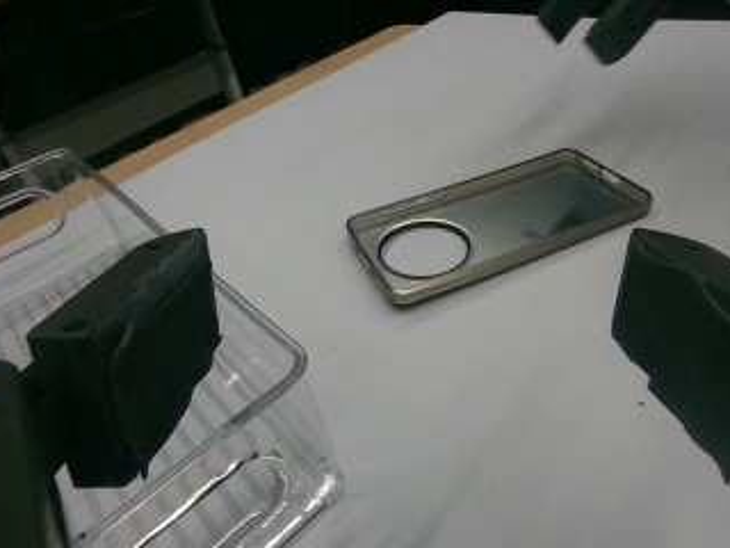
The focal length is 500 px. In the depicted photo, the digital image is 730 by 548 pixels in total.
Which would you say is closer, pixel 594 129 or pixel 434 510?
pixel 434 510

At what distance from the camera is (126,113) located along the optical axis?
1.683 m

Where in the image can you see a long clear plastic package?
(3, 215)

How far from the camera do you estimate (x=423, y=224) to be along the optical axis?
308 mm

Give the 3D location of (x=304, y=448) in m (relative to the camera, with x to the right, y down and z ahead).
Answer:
(-0.020, 0.058, 0.164)

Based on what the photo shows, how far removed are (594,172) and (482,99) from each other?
154 mm

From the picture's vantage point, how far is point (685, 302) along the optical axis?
0.077 meters

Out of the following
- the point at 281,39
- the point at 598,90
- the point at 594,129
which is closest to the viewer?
the point at 594,129

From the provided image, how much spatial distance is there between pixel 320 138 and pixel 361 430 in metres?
0.289

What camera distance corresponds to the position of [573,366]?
0.212 meters

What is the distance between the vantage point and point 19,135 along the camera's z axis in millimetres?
1476

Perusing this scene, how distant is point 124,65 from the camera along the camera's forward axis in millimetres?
1898

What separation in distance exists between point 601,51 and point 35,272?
336mm

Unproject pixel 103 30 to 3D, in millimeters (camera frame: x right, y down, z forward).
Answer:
(-940, -876, 1806)

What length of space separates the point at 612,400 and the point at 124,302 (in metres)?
0.190

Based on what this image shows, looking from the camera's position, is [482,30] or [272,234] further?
[482,30]

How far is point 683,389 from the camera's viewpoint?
0.079 meters

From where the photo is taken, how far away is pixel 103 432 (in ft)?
0.228

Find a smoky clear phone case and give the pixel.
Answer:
(498, 224)
